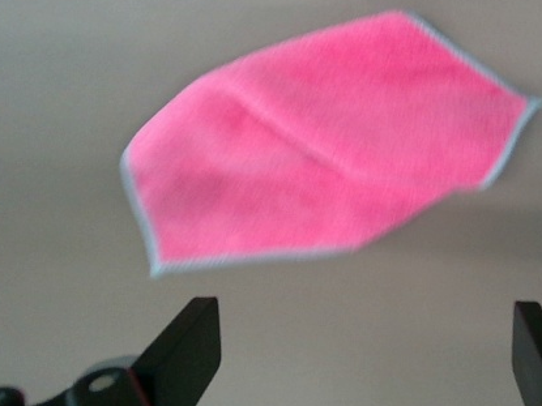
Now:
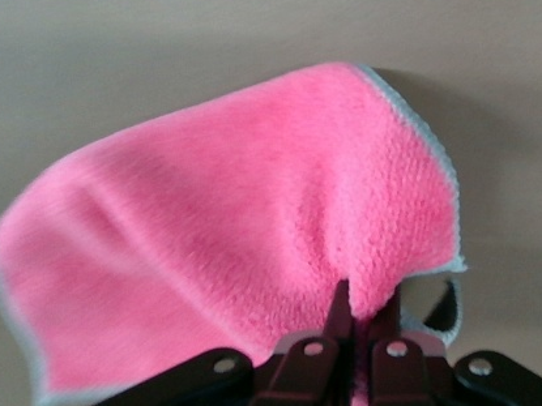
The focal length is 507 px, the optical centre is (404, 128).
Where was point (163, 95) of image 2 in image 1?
[226, 43]
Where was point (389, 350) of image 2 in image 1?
on the gripper
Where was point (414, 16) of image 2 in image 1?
out of view
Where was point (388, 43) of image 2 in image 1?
[384, 8]
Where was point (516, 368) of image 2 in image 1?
on the gripper
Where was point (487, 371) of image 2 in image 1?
on the gripper
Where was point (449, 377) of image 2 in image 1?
on the gripper
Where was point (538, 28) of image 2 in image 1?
out of view
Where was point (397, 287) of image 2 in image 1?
on the gripper
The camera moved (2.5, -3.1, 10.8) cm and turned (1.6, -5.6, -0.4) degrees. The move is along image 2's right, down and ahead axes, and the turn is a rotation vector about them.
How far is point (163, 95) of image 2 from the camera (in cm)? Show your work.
Same point in image 1: (226, 43)
Lens distortion: small
Corrected for the turn = (226, 43) rotated by (-1.6, 5.6, 0.4) degrees = (281, 59)
Parallax in x = 281 - 163 = 118 px
Pixels from centre = 281 - 404 = -123 px
Depth = (focal length * move right - pixels from centre * move ahead) / parallax = (507 * 2.5 - (-123) * 10.8) / 118 = (1267.5 - (-1328.4)) / 118 = 2595.9 / 118 = 22.0 cm
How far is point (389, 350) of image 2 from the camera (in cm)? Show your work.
Same point in image 1: it moves with the camera, so can't triangulate
Estimated depth ~ 11.7 cm
